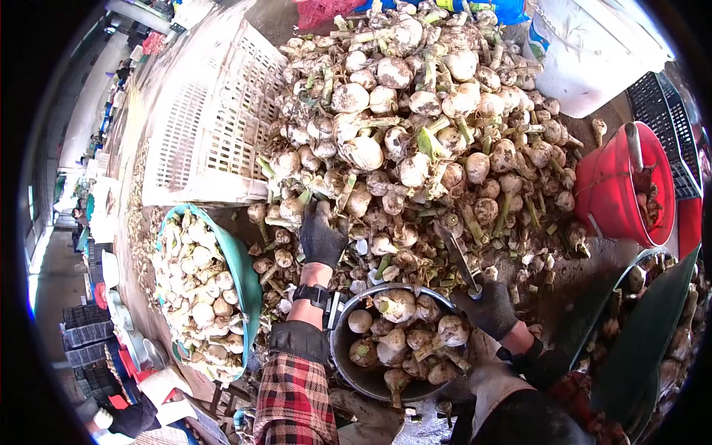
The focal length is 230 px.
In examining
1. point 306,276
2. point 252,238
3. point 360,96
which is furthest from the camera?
point 252,238

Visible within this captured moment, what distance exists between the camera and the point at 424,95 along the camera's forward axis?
293 millimetres

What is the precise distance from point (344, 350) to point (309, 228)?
26.5cm

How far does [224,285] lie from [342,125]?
42.4cm

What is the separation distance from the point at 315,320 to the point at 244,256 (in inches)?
14.71

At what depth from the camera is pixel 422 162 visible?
0.330 metres

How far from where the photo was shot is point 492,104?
325 millimetres

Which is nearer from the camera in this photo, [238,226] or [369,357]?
[369,357]

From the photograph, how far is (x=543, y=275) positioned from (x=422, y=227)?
32.5cm

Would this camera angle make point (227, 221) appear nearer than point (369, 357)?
No

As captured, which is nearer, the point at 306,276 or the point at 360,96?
the point at 360,96

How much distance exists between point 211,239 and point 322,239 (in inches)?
12.59

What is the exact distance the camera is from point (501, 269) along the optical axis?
1.495 ft

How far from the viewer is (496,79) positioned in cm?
31.4

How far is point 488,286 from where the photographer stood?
31.4 centimetres

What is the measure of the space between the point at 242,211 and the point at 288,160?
35.1 centimetres

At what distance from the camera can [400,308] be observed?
0.368 metres

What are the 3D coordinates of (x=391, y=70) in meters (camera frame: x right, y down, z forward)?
(0.030, -0.245, 0.289)

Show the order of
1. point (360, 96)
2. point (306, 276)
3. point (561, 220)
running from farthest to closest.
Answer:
1. point (561, 220)
2. point (306, 276)
3. point (360, 96)

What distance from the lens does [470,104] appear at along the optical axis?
0.283 metres

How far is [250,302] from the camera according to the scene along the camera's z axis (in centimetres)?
48.5

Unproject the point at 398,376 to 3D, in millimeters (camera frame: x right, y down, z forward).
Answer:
(55, 299, 394)

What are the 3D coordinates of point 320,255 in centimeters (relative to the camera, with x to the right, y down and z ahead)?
(-8.4, 4.3, 36.8)
